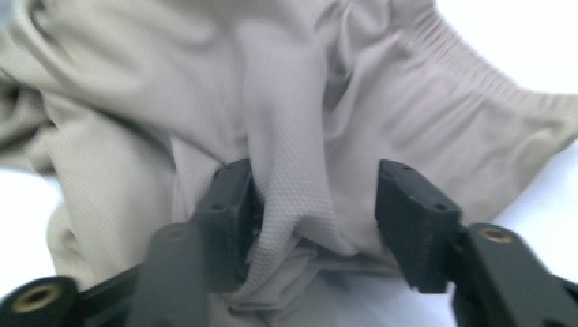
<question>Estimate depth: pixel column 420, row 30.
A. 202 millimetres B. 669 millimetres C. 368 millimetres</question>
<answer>A. 202 millimetres</answer>
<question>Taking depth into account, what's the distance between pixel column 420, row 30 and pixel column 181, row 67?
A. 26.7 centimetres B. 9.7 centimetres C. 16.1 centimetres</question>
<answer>C. 16.1 centimetres</answer>
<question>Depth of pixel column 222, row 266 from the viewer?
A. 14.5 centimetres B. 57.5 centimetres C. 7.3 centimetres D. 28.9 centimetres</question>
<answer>C. 7.3 centimetres</answer>
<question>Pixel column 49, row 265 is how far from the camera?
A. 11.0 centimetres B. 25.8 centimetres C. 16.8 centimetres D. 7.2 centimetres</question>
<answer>A. 11.0 centimetres</answer>
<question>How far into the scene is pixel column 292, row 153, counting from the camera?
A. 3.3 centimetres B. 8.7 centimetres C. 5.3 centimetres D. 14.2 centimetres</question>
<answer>B. 8.7 centimetres</answer>
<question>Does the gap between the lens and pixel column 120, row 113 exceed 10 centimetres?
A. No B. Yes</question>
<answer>B. Yes</answer>
